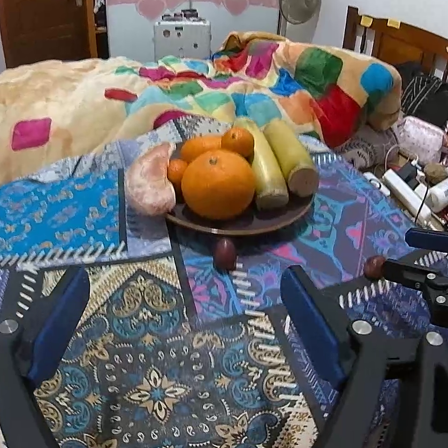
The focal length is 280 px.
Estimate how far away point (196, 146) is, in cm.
29.9
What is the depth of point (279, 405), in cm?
13.0
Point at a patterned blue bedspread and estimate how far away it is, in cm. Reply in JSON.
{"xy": [185, 383], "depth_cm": 15.0}
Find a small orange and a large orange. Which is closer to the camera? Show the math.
Small orange: at (239, 141), depth ≈ 26.7 cm
Large orange: at (219, 185), depth ≈ 23.2 cm
Depths: 23.2 < 26.7
Closer to the camera: large orange
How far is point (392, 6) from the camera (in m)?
0.940
